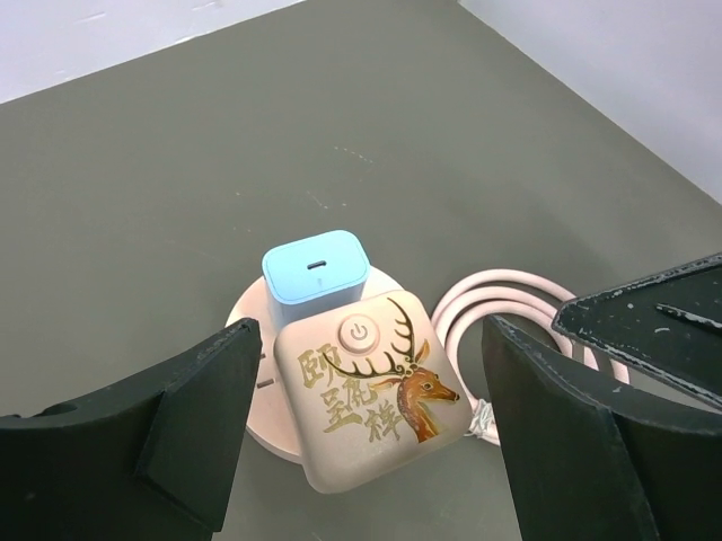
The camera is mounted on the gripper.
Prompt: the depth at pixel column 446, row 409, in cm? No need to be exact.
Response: about 14 cm

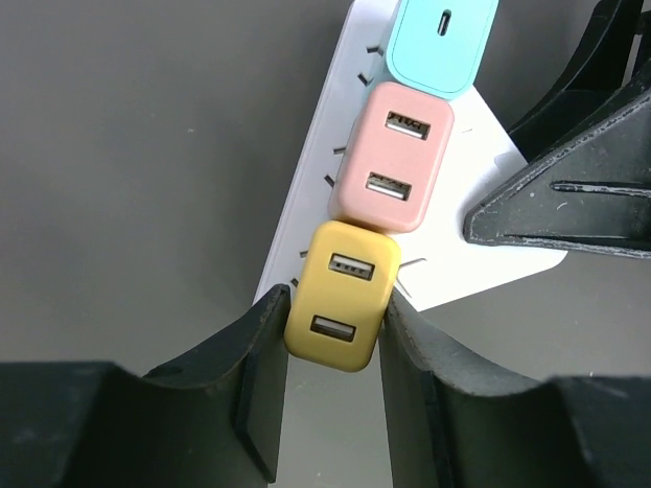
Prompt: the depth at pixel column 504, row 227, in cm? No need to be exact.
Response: about 15 cm

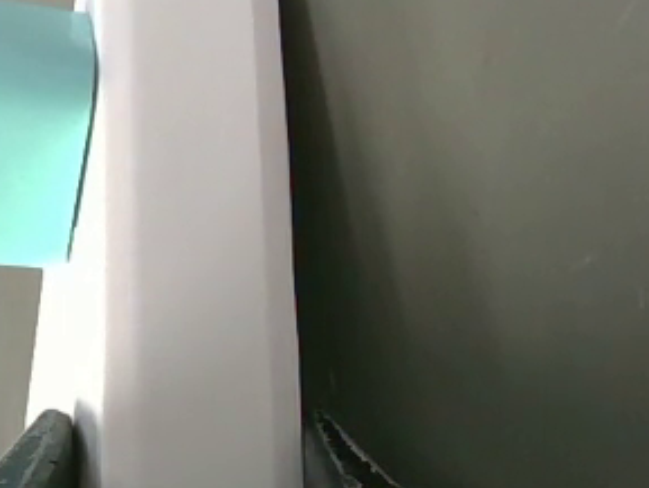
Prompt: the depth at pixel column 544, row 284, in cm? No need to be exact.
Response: about 12 cm

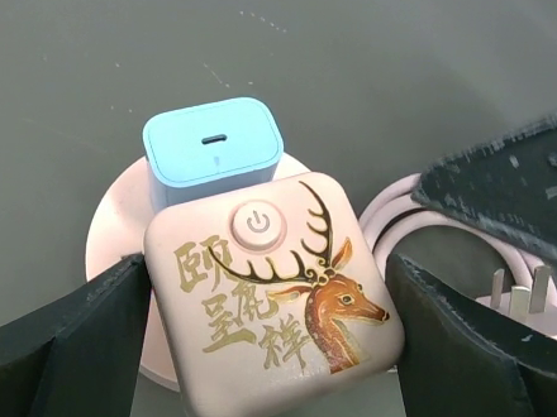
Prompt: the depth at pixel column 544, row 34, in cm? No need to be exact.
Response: about 30 cm

